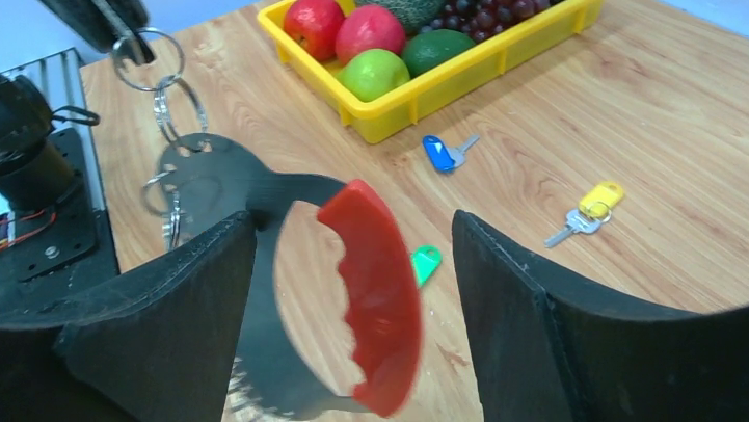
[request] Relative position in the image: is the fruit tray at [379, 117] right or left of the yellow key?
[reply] left
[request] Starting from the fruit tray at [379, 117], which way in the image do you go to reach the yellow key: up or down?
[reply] down
